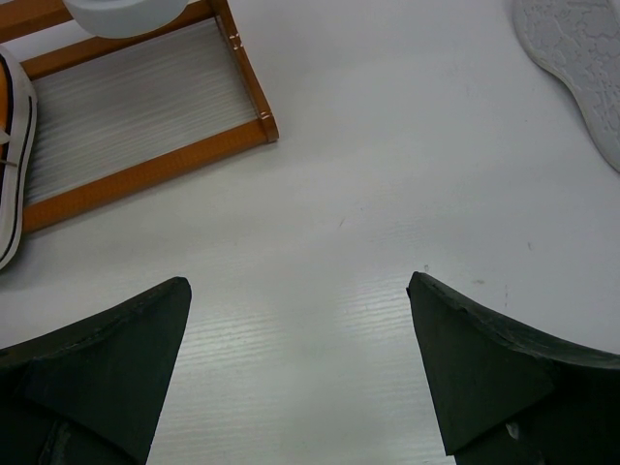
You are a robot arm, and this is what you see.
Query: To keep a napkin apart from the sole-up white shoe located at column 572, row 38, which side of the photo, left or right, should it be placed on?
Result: left
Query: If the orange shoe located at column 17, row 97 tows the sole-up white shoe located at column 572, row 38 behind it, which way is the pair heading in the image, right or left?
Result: left
